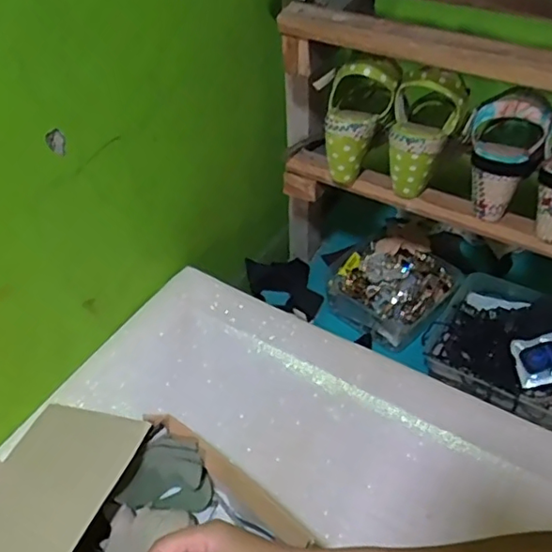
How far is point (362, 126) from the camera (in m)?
0.69
